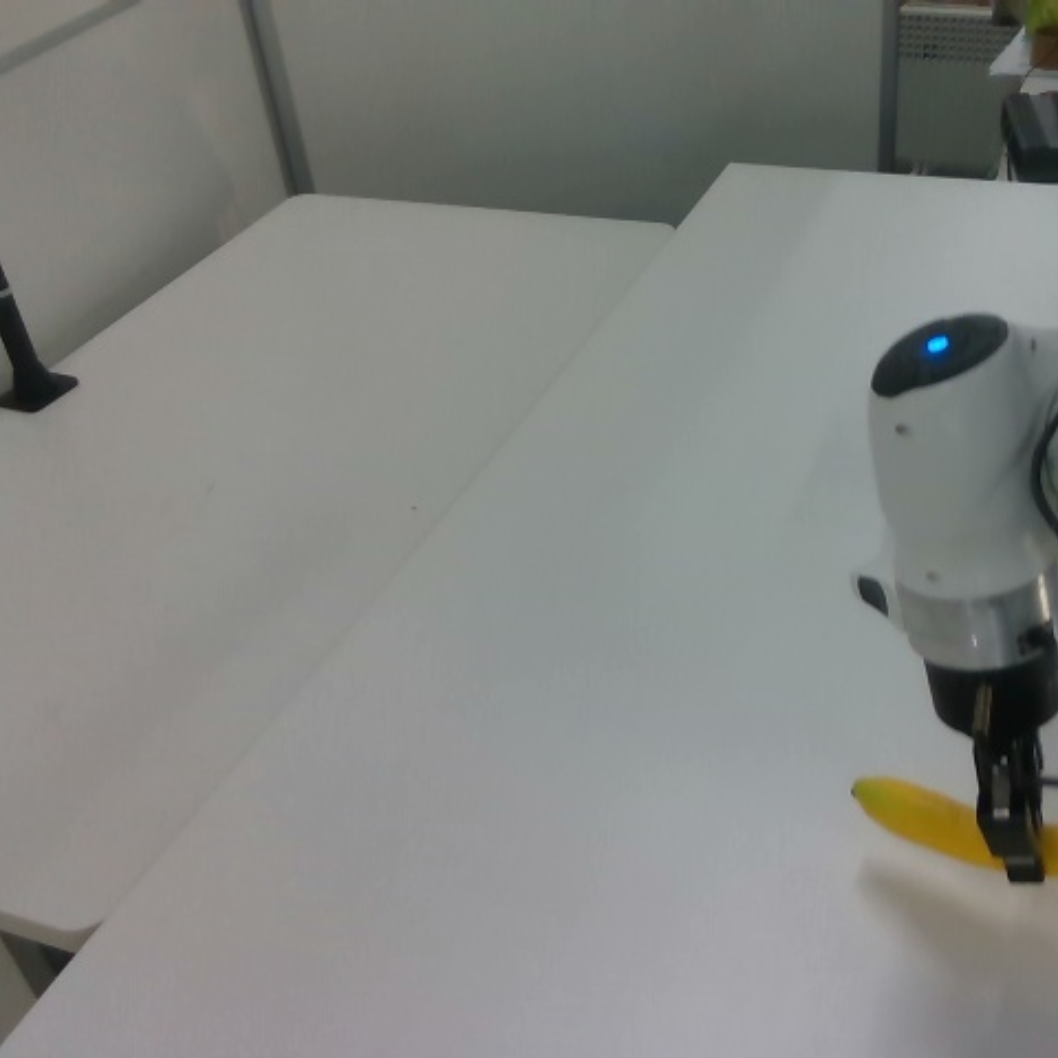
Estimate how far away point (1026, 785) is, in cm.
78.4
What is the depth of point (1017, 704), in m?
0.74
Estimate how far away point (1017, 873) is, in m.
0.81
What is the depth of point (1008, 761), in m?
0.76
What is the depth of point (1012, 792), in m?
0.77
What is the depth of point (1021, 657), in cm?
71.7
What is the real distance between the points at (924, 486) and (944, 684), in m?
0.14
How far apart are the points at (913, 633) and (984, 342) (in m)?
0.17
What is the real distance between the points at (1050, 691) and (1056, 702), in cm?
1.3
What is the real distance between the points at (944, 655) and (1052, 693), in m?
0.07
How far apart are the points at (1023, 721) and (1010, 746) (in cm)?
1.7
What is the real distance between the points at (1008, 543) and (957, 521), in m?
0.03
